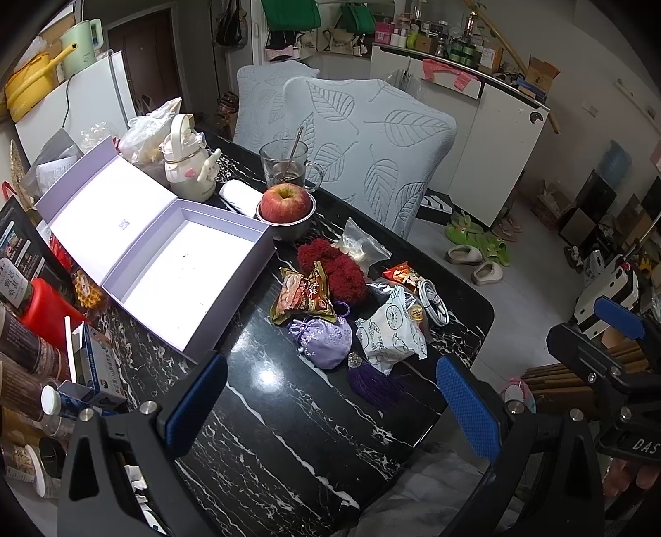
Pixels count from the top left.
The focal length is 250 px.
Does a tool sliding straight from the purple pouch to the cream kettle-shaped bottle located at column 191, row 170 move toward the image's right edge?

no

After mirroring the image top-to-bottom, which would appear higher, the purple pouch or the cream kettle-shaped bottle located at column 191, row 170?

the purple pouch

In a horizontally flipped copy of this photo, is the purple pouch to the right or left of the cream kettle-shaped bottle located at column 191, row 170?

left

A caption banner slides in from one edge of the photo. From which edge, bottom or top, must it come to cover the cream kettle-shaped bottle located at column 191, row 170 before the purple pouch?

top

